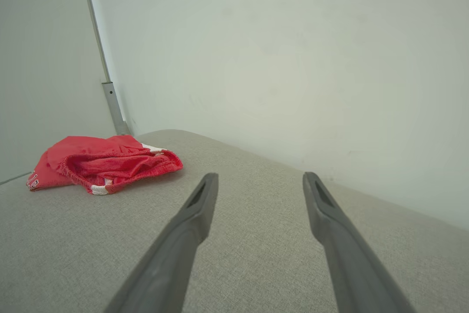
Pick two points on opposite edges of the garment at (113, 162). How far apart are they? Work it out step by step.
True size ≈ 22.5 cm
Edge pixels: (34, 169), (178, 158)
Size in the image = sqrt((178 - 34)^2 + (169 - 158)^2) = 144 px
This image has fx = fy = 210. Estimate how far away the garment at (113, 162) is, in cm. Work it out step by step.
Depth = focal length * true size / size in the image = 210 * 22.5 / 144 = 32.8 cm
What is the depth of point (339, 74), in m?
0.46
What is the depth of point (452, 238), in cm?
28.1
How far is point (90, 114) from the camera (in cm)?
88.6
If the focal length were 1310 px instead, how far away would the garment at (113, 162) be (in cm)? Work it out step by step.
Depth = focal length * true size / size in the image = 1310 * 22.5 / 144 = 204.7 cm
